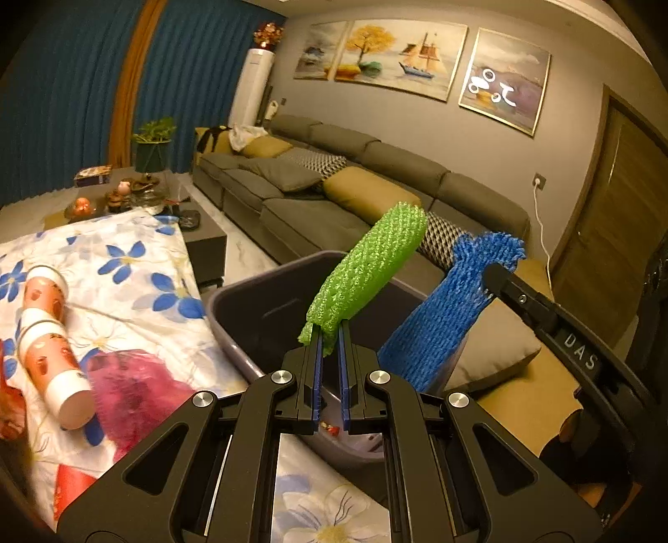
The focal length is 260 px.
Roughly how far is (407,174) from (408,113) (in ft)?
1.941

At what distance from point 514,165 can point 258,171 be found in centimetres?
185.2

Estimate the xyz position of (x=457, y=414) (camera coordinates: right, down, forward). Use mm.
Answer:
(36, 43, 57)

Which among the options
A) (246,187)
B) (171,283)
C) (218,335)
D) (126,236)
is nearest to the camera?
(218,335)

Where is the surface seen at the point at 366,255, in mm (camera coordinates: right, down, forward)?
(19, -6, 133)

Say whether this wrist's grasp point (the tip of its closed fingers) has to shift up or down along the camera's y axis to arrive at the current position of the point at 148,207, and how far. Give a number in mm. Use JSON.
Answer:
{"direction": "up", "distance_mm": 233}

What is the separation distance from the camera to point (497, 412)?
325mm

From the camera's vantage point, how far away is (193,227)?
0.897 m

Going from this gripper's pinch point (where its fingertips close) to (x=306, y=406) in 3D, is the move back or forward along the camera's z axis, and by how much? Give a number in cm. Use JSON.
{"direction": "back", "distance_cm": 6.1}

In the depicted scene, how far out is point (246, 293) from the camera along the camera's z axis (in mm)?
282

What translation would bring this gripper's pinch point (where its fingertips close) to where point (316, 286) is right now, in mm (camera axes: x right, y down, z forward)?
(-21, -4, 251)

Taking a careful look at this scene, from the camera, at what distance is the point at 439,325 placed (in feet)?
0.556

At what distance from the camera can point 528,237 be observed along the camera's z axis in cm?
132.9

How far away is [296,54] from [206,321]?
332.2cm

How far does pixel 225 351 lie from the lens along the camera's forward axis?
0.233m

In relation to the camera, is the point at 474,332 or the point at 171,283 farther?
the point at 474,332

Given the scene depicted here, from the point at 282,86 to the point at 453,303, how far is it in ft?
11.050

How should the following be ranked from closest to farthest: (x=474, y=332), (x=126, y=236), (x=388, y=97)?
1. (x=126, y=236)
2. (x=474, y=332)
3. (x=388, y=97)

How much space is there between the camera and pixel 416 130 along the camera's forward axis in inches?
67.49

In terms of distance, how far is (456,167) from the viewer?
1585 millimetres

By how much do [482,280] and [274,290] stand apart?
9.63 inches

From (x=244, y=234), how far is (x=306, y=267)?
1.570 m

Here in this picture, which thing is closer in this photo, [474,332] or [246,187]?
[474,332]

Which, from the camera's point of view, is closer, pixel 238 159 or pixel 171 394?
pixel 171 394

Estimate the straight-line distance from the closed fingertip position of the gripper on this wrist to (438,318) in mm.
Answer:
90

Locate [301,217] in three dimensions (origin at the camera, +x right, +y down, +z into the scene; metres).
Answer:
(-0.157, -0.258, 1.345)

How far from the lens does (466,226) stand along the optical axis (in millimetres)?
1438
